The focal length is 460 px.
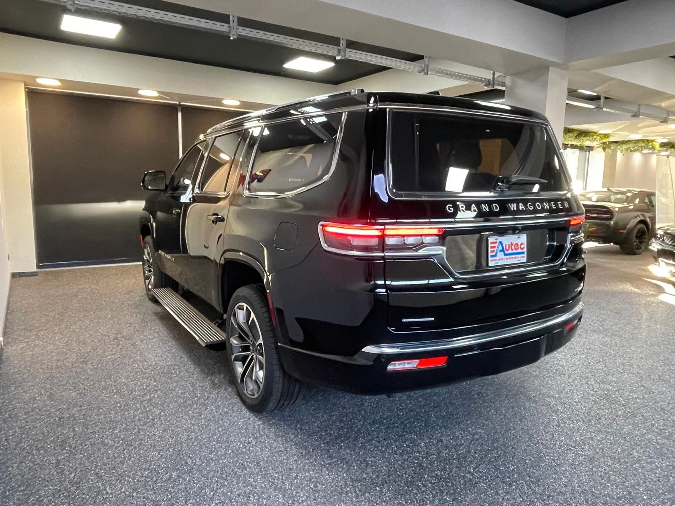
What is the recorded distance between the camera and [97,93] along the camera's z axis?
6.93 m

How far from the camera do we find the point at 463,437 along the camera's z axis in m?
2.52

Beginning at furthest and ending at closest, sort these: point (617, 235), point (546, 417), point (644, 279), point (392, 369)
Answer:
point (617, 235)
point (644, 279)
point (546, 417)
point (392, 369)

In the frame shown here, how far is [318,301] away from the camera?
206 cm

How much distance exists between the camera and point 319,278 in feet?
6.70

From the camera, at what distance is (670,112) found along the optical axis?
9602 mm

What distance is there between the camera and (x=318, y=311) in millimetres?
2072

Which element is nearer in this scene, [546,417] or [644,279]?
[546,417]

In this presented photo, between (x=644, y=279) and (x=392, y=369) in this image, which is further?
(x=644, y=279)

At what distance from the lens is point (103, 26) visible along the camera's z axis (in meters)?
5.18

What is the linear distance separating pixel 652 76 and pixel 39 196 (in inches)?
366

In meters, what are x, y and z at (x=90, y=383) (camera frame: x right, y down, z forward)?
(-1.65, 0.87, 3.09)

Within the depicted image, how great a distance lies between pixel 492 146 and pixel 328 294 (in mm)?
1079

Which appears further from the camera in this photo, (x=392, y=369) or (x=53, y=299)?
(x=53, y=299)

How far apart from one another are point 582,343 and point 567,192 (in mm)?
2093

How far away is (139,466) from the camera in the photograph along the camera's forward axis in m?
2.20

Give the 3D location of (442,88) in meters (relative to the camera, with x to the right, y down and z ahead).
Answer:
(1.66, -2.59, 7.28)

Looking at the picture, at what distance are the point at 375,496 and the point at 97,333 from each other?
3084 millimetres

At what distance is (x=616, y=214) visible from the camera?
29.0ft

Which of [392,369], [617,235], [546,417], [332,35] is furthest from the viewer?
[617,235]

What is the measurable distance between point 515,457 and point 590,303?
3.74 meters

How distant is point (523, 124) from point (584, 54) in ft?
12.1

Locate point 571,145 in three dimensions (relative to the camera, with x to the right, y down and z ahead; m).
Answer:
(7.06, -3.25, 13.93)
